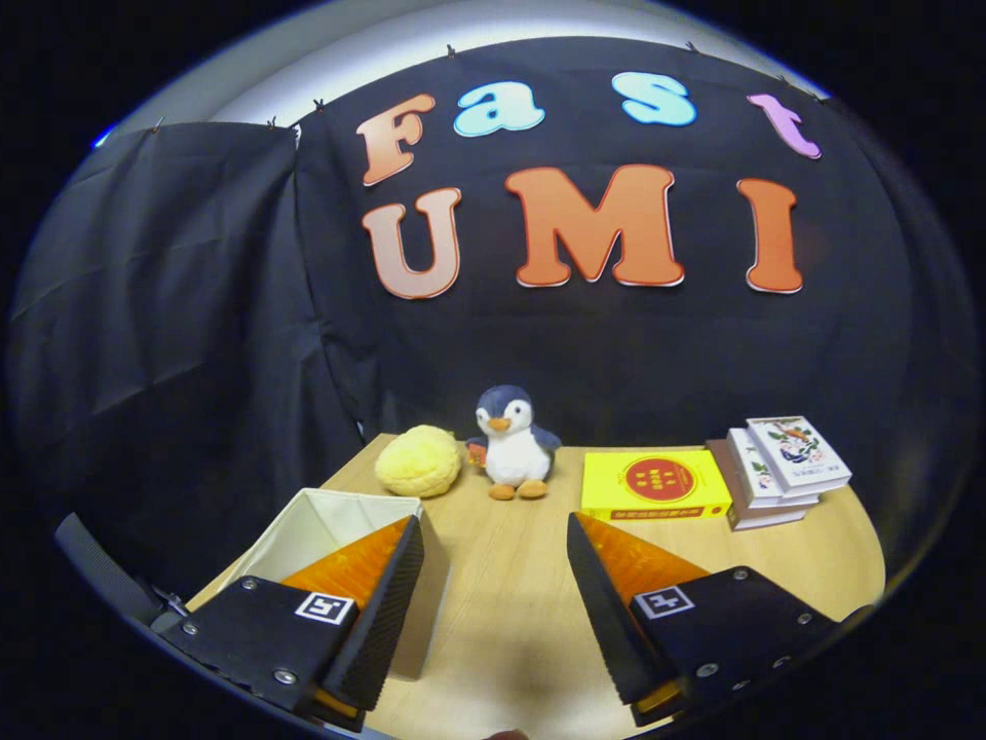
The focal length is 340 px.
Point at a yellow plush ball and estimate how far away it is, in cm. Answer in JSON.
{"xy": [418, 461], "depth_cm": 59.2}
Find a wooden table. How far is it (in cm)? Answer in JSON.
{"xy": [501, 576], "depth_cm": 42.2}
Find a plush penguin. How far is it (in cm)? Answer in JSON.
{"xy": [515, 443], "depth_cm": 59.7}
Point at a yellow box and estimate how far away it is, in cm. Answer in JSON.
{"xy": [655, 484], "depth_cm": 52.1}
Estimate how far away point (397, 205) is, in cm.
76.5
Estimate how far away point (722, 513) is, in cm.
43.4
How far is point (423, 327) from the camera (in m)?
0.906
